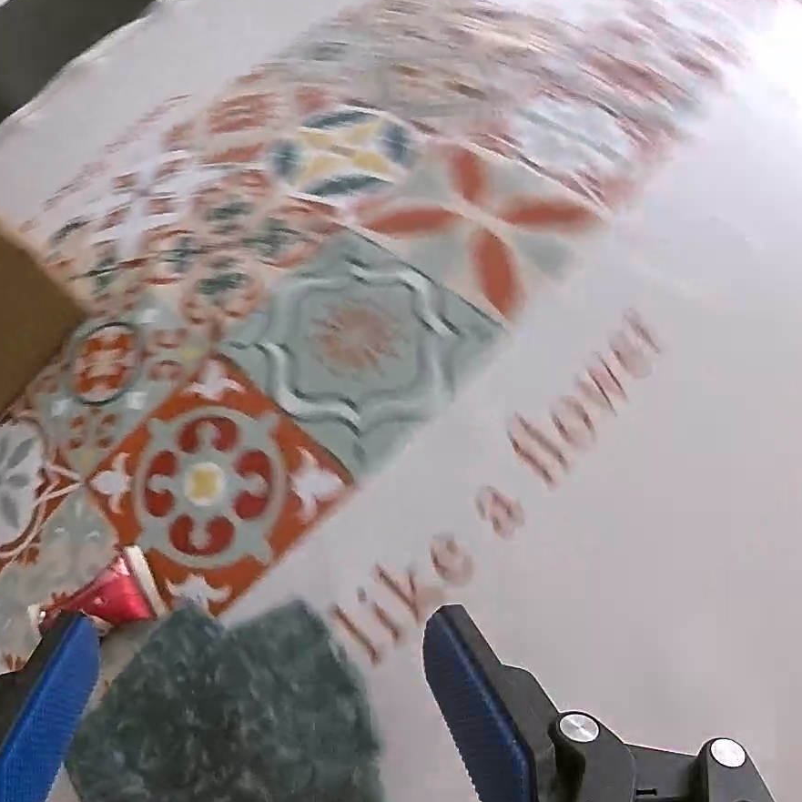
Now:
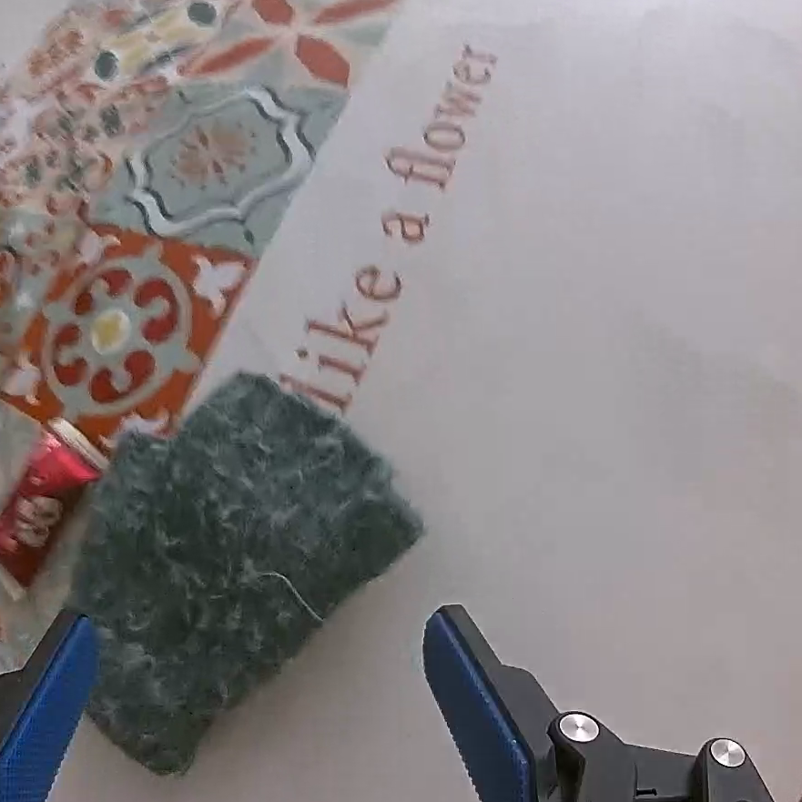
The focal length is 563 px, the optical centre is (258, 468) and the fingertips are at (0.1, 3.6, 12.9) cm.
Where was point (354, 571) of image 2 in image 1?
out of view
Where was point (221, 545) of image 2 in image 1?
[231, 749]
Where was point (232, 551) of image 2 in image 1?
[238, 759]
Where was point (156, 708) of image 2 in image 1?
out of view
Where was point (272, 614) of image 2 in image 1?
out of view
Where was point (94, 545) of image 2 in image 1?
[129, 687]
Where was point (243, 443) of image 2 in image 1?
[279, 677]
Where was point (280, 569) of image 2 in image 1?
[270, 789]
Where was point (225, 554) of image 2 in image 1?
[231, 757]
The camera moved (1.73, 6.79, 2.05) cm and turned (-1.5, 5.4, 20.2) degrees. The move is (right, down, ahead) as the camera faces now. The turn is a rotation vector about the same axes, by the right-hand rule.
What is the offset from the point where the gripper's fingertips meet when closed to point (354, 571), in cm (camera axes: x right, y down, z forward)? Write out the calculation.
Match in image 1: out of view, so can't triangulate
Estimated depth ≈ 13.4 cm
Right of the camera = (x - centre x) · depth / focal length = (354 - 258) · 13.4 / 563 = 2.3 cm
Down from the camera = (y - centre y) · depth / focal length = (571 - 468) · 13.4 / 563 = 2.5 cm
Offset = (right, down, depth) - fingertips = (2.3, 2.5, 13.4) - (0.1, 3.6, 12.9) = (2.2, -1.1, 0.5) cm
Would the fingertips close on that exact spot? maybe
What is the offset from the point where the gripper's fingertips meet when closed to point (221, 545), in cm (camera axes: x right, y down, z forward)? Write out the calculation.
Match in image 1: (231, 749)
Lens distortion: too large to triangulate
Estimated depth ≈ 15.3 cm
Right of the camera = (x - centre x) · depth / focal length = (221 - 258) · 15.3 / 563 = -1.0 cm
Down from the camera = (y - centre y) · depth / focal length = (545 - 468) · 15.3 / 563 = 2.1 cm
Offset = (right, down, depth) - fingertips = (-1.0, 2.1, 15.3) - (0.1, 3.6, 12.9) = (-1.1, -1.5, 2.4) cm
Would the fingertips close on that exact spot? no
